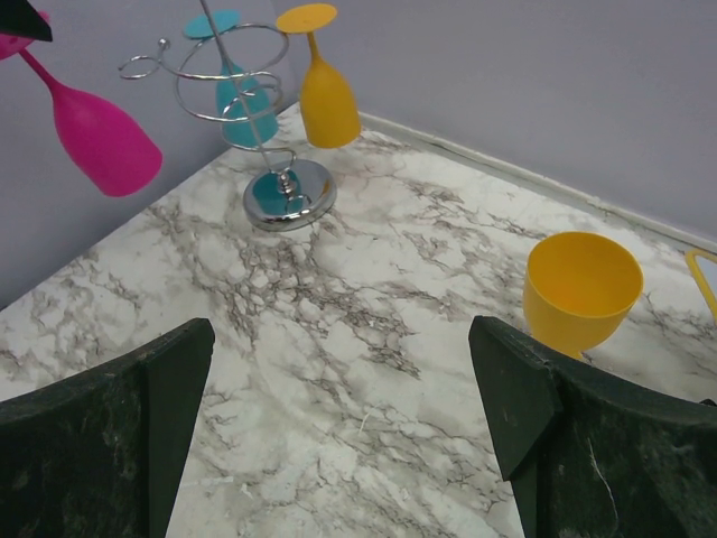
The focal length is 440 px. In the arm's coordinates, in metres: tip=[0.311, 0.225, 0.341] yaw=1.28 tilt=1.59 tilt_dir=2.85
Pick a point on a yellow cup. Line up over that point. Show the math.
Yellow cup: pixel (584, 280)
Spot straight below the gripper: (403, 525)
Error right in the image ≈ 0.177 m
Error up in the image ≈ 0.157 m
Image right, in the arm's axes = (cos(yaw), sin(yaw)) = (cos(1.28), sin(1.28)) = (0.287, 0.958)
Image up, in the arm's axes = (-sin(yaw), cos(yaw)) = (-0.958, 0.287)
Move = error right * image right + error up * image up = 0.177 * (0.287, 0.958) + 0.157 * (-0.958, 0.287) = (-0.100, 0.215) m
New position = tip + move = (0.311, 0.225) + (-0.100, 0.215) = (0.211, 0.440) m
Length of the move = sqrt((-0.100)^2 + 0.215^2) = 0.237 m
Lined up already (within 0.02 m)? 0.237 >= 0.02, so no
